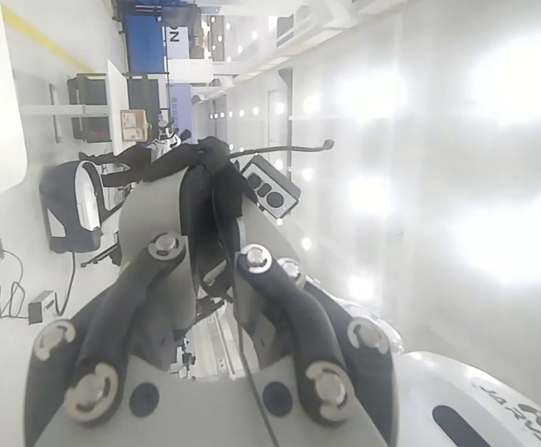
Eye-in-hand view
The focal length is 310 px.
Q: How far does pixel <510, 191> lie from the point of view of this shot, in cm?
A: approximately 395.5 cm
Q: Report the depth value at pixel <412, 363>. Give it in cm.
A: approximately 44.8 cm
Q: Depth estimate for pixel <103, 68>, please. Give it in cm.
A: approximately 394.4 cm
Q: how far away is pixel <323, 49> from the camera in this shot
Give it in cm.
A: approximately 539.4 cm
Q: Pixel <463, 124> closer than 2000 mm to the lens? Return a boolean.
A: false
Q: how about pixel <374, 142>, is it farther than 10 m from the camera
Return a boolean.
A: false
